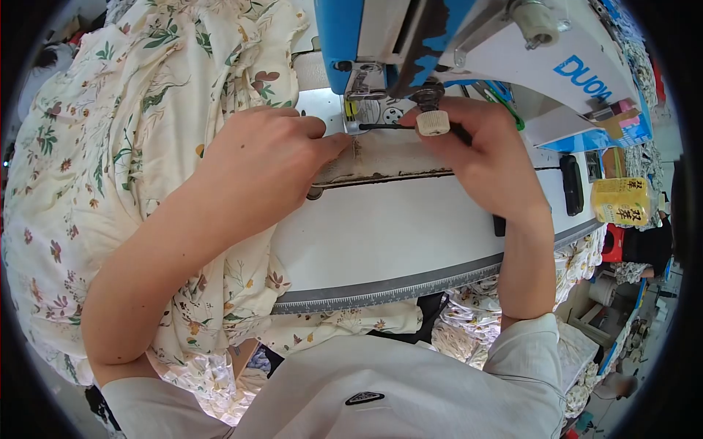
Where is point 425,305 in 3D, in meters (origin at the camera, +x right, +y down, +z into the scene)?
(0.164, 0.189, 0.408)

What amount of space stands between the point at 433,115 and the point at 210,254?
0.572 ft

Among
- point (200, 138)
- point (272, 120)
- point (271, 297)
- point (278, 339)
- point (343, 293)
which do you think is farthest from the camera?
point (278, 339)

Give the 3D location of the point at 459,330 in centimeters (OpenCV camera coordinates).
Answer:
(54.3, 55.6, 85.3)

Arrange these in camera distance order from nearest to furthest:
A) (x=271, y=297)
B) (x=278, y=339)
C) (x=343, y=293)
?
(x=271, y=297) → (x=343, y=293) → (x=278, y=339)

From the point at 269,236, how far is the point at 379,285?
133mm

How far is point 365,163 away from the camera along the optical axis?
240mm

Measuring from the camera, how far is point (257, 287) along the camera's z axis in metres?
0.202

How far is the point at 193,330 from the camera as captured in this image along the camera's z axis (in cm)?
17.8

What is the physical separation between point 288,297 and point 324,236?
0.084 meters

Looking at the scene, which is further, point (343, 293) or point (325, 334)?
point (325, 334)

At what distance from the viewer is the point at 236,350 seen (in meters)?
0.617

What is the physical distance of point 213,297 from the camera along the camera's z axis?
0.178 metres

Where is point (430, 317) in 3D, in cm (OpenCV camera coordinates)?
(18.7, 22.7, 42.6)

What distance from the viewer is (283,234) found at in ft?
0.789

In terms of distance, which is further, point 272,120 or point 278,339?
point 278,339

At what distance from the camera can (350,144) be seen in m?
0.240

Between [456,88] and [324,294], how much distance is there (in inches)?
12.13

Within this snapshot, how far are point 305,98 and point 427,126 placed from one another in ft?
0.556

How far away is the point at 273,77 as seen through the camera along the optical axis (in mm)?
229

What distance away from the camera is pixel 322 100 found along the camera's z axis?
235 millimetres

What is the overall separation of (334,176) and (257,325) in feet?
0.652

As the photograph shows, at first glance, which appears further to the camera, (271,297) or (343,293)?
(343,293)
